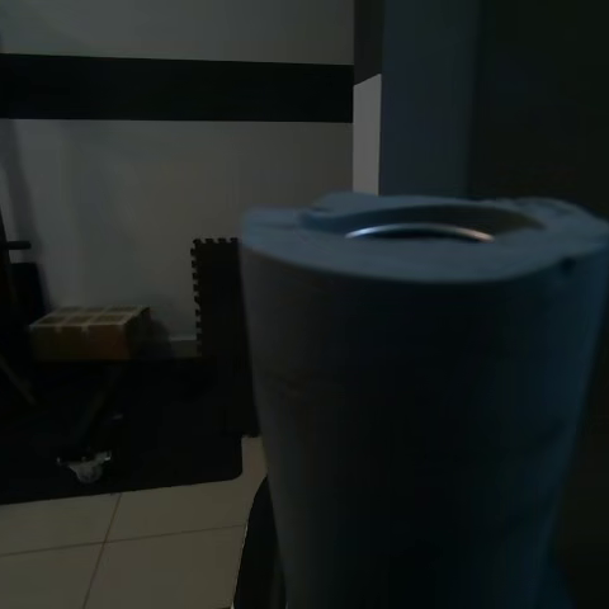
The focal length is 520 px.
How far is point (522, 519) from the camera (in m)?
0.070
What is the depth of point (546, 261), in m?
0.061
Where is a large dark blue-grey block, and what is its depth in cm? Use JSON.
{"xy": [423, 362], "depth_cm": 6.0}
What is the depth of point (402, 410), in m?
0.063
